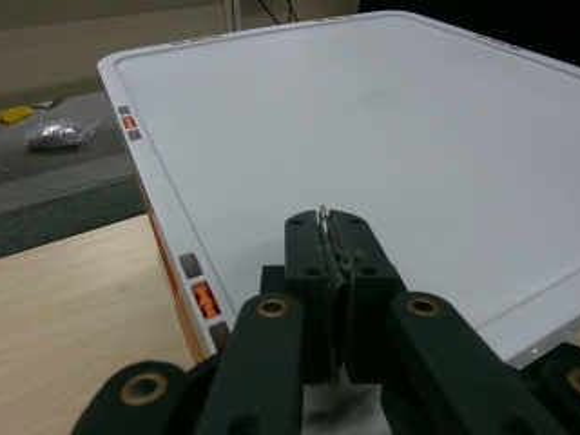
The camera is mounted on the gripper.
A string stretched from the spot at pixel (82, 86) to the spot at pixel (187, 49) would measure 1318 mm.
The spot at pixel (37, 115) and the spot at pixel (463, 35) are 2258 mm apart.
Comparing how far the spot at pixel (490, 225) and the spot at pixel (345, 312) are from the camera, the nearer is the spot at pixel (345, 312).
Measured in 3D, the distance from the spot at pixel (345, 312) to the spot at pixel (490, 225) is 74 mm.
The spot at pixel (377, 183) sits 146 mm from the camera.
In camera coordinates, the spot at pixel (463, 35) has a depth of 277 mm.
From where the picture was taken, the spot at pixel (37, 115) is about 1995 mm away.
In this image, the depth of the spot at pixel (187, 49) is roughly 258 mm.
